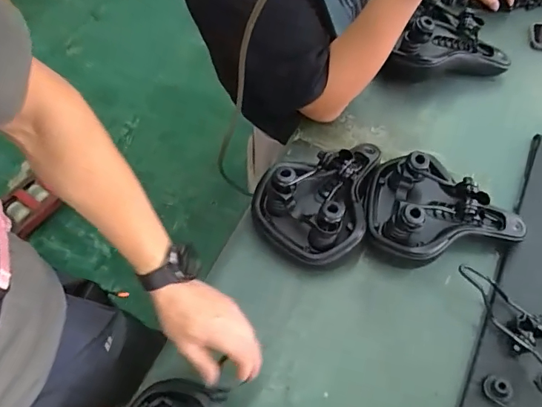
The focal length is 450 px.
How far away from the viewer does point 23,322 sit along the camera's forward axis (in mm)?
518

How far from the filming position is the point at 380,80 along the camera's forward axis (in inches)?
35.46

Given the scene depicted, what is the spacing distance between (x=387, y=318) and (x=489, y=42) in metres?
0.609

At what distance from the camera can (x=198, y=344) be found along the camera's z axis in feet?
1.700

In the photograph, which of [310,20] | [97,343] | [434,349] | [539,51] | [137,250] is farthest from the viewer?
[539,51]

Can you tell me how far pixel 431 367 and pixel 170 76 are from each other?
1.691 meters

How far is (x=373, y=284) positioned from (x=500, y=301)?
19.8cm

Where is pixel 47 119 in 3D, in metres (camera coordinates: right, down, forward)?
(-0.202, -0.076, 0.412)

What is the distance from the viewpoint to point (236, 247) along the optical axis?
2.444ft

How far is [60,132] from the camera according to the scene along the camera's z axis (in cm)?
42.1

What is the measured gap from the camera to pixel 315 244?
26.68 inches

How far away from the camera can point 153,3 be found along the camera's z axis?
78.85 inches

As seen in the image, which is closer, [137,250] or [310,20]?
[137,250]

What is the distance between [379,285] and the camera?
0.756 m

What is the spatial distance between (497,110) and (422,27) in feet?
0.725

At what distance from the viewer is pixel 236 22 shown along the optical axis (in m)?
0.766

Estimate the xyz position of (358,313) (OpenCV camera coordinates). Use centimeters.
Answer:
(14.8, 18.6, 74.7)

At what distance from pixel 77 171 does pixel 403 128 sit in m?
0.612

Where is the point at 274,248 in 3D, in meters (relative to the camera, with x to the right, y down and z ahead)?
(0.007, 0.076, 0.751)

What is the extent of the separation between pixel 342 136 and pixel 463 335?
0.404 m

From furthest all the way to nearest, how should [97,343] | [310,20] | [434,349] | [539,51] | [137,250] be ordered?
[539,51], [310,20], [434,349], [97,343], [137,250]

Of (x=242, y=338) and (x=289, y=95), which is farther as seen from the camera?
(x=289, y=95)
